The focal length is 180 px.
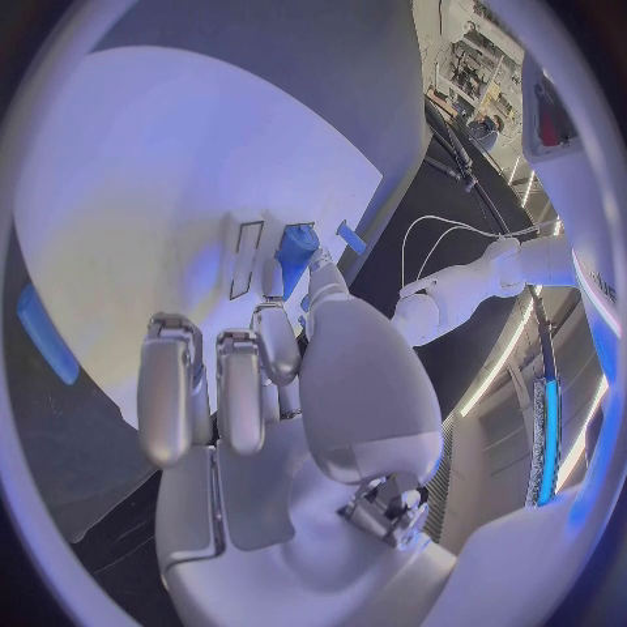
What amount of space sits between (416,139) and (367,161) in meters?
0.246

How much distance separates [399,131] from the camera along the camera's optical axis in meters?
0.197

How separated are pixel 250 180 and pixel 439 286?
369 mm

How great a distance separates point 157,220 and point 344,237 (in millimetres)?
210

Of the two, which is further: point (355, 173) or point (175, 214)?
point (355, 173)

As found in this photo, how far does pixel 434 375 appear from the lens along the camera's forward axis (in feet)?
2.843

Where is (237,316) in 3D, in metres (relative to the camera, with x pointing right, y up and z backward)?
(-0.072, -0.004, -0.173)

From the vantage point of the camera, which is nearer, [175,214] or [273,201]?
[175,214]

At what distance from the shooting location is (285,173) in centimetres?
10.8

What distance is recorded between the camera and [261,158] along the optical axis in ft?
0.287

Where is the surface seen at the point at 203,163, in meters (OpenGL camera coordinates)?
(-0.050, 0.057, -0.064)

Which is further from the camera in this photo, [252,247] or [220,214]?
[252,247]

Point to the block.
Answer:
(297, 246)

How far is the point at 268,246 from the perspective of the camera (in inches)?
5.57

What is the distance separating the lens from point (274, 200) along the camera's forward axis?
0.117 metres

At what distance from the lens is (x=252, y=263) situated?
12.7 cm

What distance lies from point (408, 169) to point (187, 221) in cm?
52.6

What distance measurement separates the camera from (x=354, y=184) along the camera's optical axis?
7.84 inches
